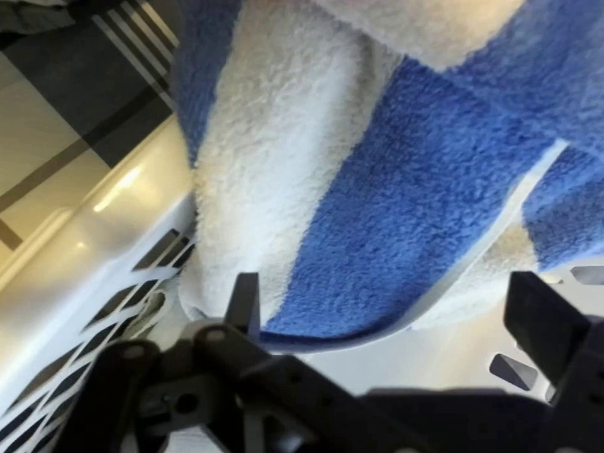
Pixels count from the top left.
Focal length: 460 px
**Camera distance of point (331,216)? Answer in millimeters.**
Approx. 180 mm

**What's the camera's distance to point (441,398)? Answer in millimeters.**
Approx. 94 mm

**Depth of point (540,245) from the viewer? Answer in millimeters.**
Approx. 192 mm

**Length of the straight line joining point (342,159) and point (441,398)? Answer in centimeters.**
Approx. 9.7 cm

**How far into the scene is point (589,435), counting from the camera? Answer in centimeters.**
Approx. 7.3 cm

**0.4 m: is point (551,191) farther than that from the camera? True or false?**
False

